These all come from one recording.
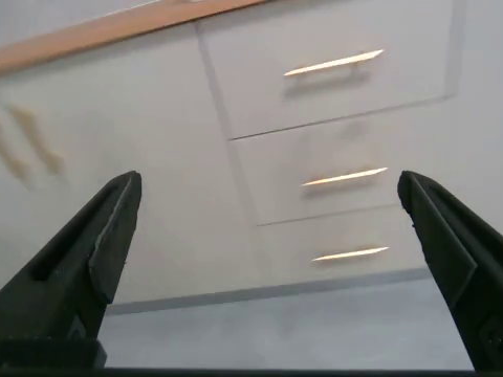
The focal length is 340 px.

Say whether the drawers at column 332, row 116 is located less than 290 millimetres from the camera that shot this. No.
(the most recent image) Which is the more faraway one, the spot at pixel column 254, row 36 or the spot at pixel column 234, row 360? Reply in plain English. The more distant is the spot at pixel column 234, row 360.
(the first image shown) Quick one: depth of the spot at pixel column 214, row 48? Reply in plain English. 548 millimetres, roughly.
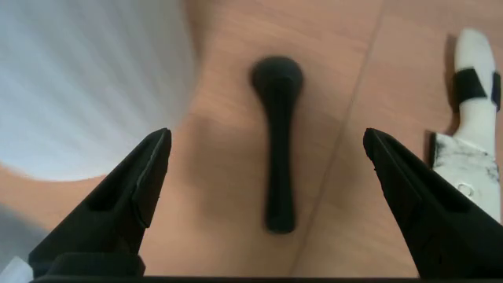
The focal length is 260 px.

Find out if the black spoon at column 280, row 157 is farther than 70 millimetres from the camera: Yes.
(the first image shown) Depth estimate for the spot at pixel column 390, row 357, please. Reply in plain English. It's roughly 785 millimetres from the lens.
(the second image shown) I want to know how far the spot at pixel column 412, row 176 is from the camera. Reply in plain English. The camera is 93 millimetres from the spot at pixel column 412, row 176.
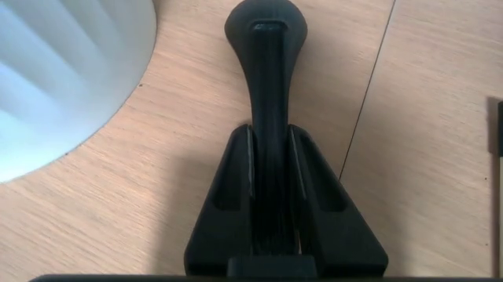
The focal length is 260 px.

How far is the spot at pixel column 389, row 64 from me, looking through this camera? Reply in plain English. About 146 millimetres.
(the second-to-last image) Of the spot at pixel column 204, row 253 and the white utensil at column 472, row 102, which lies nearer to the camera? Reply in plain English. That would be the spot at pixel column 204, row 253.
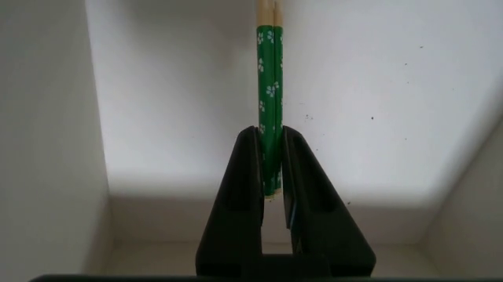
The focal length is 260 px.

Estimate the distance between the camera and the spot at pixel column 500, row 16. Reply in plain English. About 177 millimetres from the camera.
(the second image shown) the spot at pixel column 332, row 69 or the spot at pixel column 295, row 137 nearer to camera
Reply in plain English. Closer: the spot at pixel column 295, row 137
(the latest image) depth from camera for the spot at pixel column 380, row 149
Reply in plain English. Close to 223 millimetres.
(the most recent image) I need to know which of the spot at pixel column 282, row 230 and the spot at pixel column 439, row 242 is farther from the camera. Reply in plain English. The spot at pixel column 439, row 242 is more distant.
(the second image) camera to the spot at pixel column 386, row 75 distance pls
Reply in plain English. Maybe 214 millimetres.
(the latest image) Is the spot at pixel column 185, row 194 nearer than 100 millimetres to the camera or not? No.
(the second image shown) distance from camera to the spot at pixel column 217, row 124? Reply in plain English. Maybe 188 millimetres.
